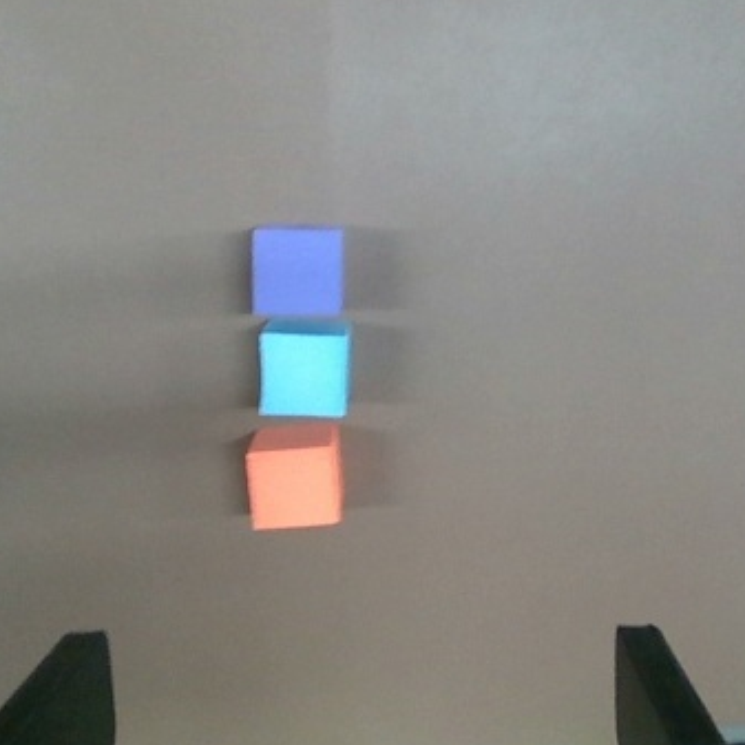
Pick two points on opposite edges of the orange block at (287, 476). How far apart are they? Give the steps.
Actual size ≈ 6.8 cm
Edges: (249, 479), (341, 472)
Apparent size = √((341 - 249)² + (479 - 472)²) = 92 px
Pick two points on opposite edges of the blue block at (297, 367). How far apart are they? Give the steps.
Actual size ≈ 6.3 cm
Edges: (260, 366), (349, 370)
Apparent size = √((349 - 260)² + (370 - 366)²) = 89 px
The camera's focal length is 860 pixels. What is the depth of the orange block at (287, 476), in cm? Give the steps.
Distance = focal length · actual size / apparent size = 860 · 6.8 / 92 = 63.6 cm
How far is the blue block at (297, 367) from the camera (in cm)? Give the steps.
Distance = focal length · actual size / apparent size = 860 · 6.3 / 89 = 60.9 cm
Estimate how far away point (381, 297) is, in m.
0.667
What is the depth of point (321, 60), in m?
0.627
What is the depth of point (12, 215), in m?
0.639
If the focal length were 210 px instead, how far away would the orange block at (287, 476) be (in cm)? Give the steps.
Distance = focal length · actual size / apparent size = 210 · 6.8 / 92 = 15.5 cm
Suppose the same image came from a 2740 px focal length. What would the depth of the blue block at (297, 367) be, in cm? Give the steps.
Distance = focal length · actual size / apparent size = 2740 · 6.3 / 89 = 194.0 cm
